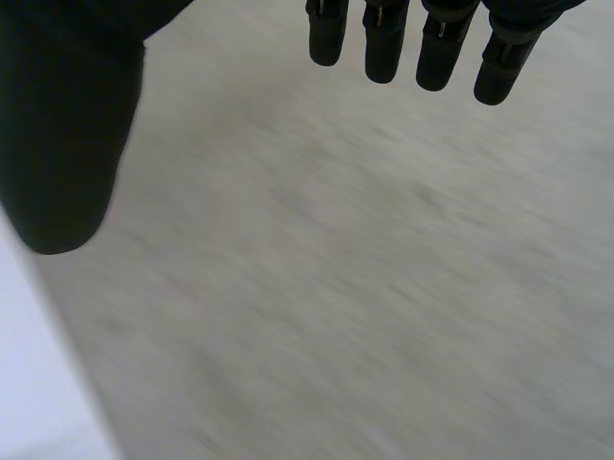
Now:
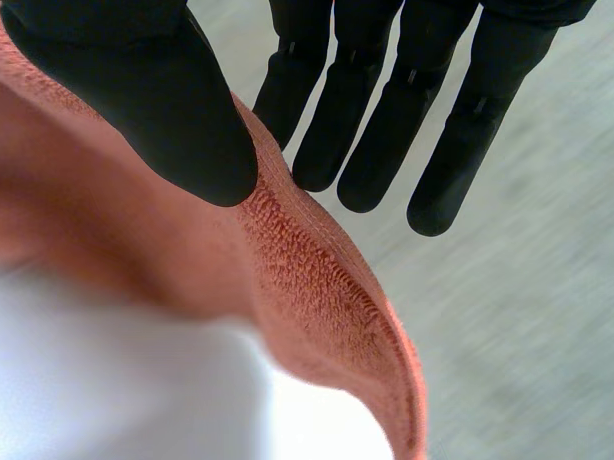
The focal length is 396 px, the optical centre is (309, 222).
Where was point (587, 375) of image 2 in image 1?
[300, 377]
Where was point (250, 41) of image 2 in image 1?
out of view
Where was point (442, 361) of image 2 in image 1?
[173, 347]
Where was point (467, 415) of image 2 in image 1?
[182, 406]
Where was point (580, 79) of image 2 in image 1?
[361, 114]
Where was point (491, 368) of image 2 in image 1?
[218, 360]
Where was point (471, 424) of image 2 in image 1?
[184, 416]
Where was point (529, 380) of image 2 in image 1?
[250, 376]
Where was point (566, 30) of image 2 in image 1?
[361, 71]
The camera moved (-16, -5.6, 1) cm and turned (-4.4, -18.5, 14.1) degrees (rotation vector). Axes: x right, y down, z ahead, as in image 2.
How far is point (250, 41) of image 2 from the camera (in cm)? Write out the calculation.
In image 1: out of view, so can't triangulate
Estimated depth ≈ 76.5 cm
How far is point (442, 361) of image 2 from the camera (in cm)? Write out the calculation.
In image 1: (173, 347)
Lens distortion: small
Corrected for the turn = (173, 347) rotated by (4.4, 18.5, -14.1) degrees = (334, 322)
Parallax in x = 334 - 442 = -108 px
Pixels from centre = 334 - 309 = 25 px
Depth = (focal length * move right - pixels from centre * move ahead) / parallax = (396 * (-16) - 25 * 1) / (-108) = (-6336 - 25) / (-108) = -6361 / (-108) = 58.9 cm
